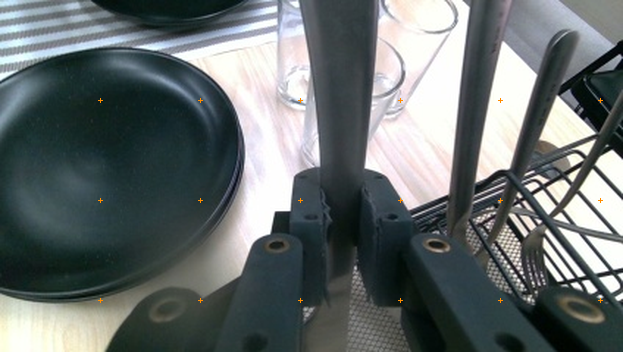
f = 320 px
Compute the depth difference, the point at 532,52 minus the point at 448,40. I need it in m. 1.050
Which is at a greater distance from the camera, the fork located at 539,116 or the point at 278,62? point at 278,62
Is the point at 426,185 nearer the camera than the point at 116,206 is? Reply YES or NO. NO
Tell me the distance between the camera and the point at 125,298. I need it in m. 0.226
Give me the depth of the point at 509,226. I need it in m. 0.259
